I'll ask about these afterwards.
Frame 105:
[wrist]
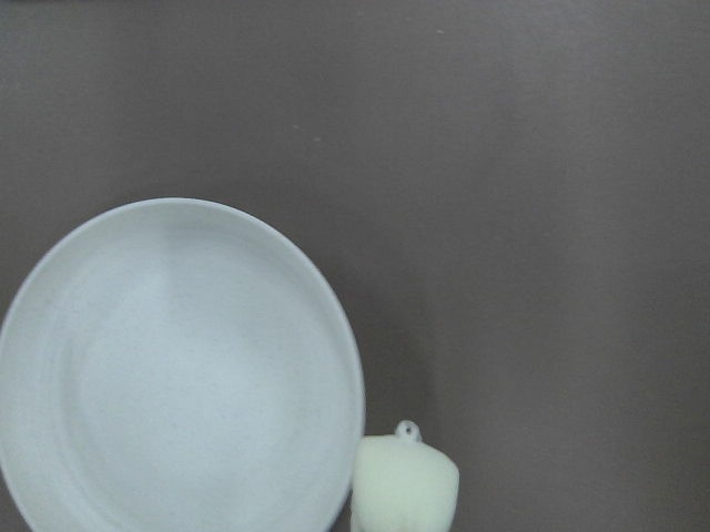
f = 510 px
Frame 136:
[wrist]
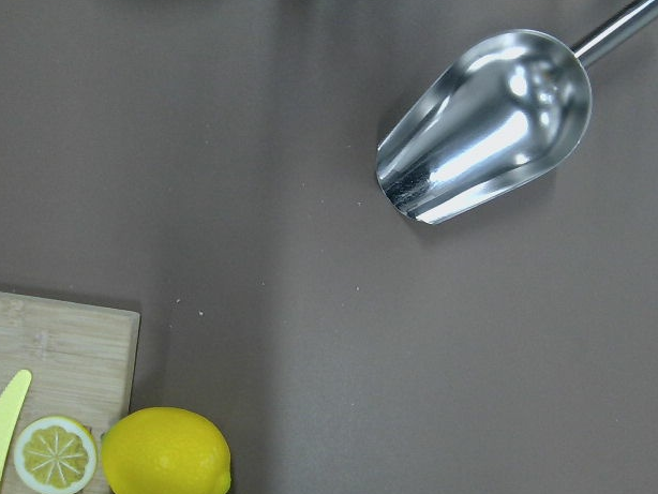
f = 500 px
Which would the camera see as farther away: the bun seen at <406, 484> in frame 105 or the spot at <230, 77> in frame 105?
the spot at <230, 77> in frame 105
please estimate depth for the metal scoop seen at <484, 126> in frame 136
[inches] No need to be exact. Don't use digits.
thirteen inches
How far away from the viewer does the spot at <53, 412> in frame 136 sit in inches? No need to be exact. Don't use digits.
fourteen inches
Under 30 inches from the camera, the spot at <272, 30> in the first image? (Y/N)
Y
